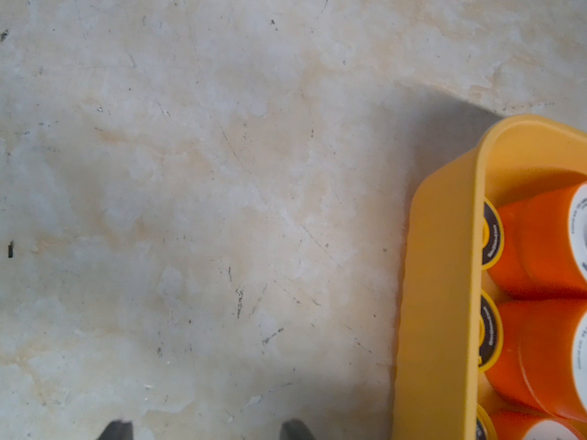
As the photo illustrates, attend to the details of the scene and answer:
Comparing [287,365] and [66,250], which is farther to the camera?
[287,365]

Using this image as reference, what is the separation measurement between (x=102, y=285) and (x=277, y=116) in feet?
0.524

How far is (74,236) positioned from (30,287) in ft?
0.116

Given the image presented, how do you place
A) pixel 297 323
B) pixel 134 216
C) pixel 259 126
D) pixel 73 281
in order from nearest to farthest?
pixel 73 281, pixel 134 216, pixel 297 323, pixel 259 126

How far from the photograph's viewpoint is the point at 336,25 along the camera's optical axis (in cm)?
29.6

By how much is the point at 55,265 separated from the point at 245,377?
12.7 cm

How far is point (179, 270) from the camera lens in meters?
0.199

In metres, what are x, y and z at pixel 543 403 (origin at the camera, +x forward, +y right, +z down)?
(0.244, 0.147, 0.106)

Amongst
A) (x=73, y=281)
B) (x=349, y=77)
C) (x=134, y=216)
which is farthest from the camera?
(x=349, y=77)

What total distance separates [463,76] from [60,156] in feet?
1.065

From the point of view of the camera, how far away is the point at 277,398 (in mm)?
207

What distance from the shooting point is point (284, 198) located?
24.0 cm

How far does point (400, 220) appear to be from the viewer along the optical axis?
27.6cm

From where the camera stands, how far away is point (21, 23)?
0.632 ft

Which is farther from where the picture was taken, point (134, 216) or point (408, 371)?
point (408, 371)

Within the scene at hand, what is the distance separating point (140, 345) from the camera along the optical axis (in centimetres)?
18.0

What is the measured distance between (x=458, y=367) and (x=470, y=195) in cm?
8.6

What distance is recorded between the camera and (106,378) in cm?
16.8

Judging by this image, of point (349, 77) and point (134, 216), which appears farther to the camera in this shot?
point (349, 77)

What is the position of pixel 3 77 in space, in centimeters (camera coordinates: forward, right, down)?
(18.1, -17.6, -8.3)

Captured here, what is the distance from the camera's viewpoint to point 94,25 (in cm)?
21.3

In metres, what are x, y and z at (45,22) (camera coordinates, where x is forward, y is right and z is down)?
(0.199, -0.159, -0.121)

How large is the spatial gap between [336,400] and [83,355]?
155mm
